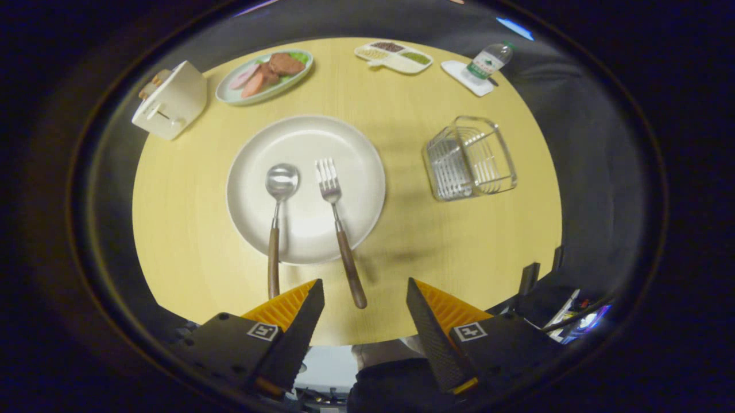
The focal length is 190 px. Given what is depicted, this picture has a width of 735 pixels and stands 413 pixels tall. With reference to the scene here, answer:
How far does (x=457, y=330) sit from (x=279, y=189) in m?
0.235

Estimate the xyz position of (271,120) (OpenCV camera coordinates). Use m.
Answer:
(-0.159, -0.171, 0.232)

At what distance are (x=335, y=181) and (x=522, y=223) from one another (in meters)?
0.357

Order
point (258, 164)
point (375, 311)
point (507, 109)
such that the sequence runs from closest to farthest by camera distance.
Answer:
point (258, 164), point (375, 311), point (507, 109)

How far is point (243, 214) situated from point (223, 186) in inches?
2.88

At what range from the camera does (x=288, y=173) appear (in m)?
0.216

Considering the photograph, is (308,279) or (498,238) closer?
(308,279)

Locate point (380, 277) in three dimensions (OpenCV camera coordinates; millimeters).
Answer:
(12, 100, 245)

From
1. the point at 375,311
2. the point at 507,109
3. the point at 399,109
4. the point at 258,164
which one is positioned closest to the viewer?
the point at 258,164

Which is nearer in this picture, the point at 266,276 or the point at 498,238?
the point at 266,276

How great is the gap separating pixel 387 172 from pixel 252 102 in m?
0.276

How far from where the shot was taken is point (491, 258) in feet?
0.884

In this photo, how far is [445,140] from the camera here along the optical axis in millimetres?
196

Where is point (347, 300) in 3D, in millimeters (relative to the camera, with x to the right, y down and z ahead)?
(-34, 140, 237)

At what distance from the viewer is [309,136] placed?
0.228 meters

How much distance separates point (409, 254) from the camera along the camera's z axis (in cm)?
25.2

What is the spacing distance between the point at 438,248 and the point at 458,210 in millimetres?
74

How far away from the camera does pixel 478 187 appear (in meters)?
0.168

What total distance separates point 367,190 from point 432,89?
0.289 meters

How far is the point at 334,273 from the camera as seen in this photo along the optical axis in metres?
0.239

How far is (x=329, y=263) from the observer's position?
0.787ft

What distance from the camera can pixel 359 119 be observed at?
255 millimetres

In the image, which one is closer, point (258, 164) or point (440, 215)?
point (258, 164)
